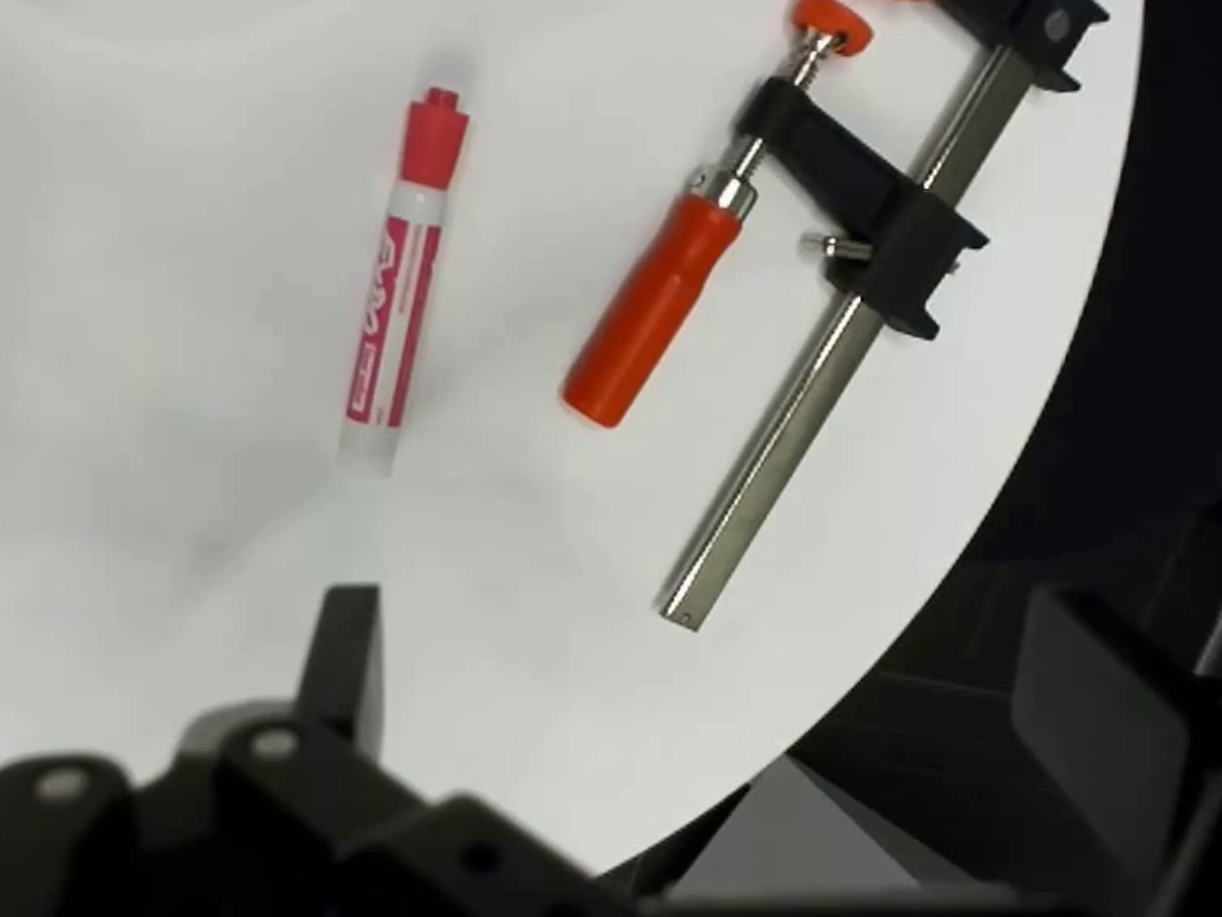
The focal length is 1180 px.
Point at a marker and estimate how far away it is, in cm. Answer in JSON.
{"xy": [397, 294], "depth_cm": 37.1}
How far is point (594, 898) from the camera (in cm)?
8.7
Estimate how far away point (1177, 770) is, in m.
0.125
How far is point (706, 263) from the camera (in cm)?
39.3
